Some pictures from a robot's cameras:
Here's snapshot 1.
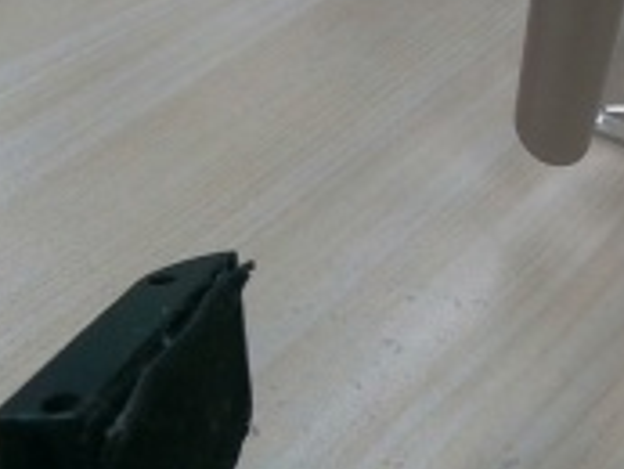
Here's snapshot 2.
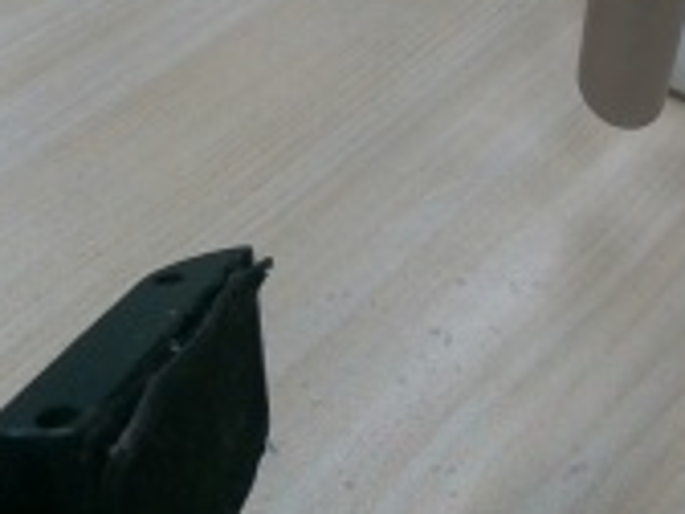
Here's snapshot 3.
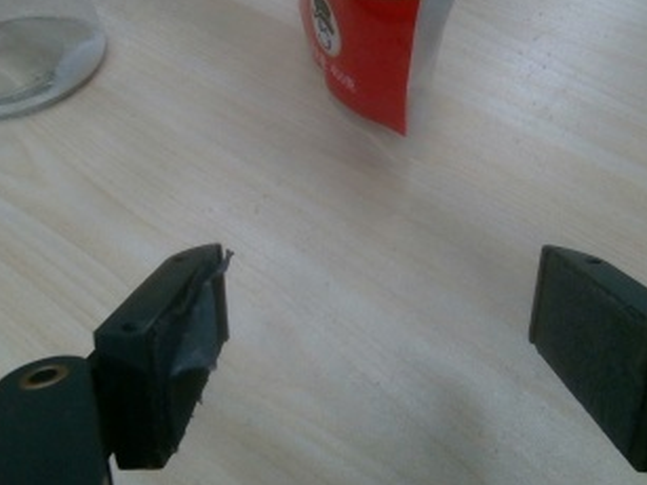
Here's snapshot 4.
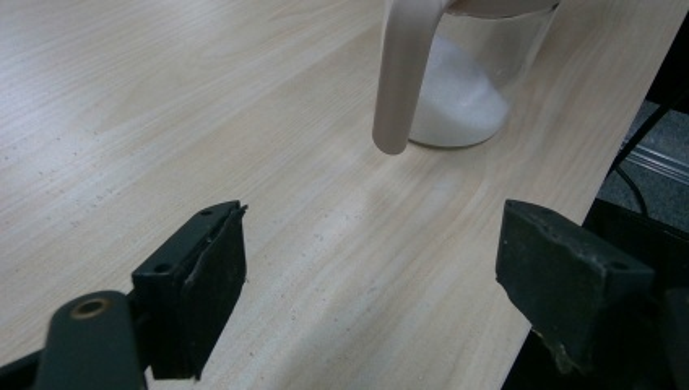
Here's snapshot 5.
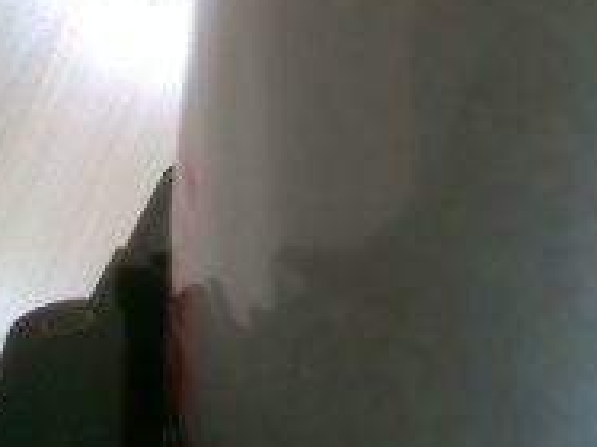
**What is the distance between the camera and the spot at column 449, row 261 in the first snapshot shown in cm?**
17.7 centimetres

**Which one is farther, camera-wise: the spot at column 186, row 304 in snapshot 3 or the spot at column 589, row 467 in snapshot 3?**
the spot at column 589, row 467 in snapshot 3

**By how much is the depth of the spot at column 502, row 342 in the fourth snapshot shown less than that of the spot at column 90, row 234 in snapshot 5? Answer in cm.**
26.2 centimetres

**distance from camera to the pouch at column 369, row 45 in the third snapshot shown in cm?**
14.1 centimetres

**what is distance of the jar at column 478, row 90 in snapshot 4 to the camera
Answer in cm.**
17.3 centimetres

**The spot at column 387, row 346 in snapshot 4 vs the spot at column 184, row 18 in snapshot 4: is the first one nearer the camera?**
yes

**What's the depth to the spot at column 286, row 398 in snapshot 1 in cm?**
16.2 centimetres

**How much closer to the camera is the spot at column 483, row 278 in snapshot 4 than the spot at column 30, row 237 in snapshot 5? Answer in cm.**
17.3 centimetres

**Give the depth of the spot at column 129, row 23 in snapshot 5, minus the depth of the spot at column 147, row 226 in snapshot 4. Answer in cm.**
15.3 centimetres

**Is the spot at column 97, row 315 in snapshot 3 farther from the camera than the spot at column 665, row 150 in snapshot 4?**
no

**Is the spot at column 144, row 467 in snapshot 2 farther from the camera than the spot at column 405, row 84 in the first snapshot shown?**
no

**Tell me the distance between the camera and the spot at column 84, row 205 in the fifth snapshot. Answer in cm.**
37.0 centimetres

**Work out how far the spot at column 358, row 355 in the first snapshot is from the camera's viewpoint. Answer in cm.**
16.5 centimetres

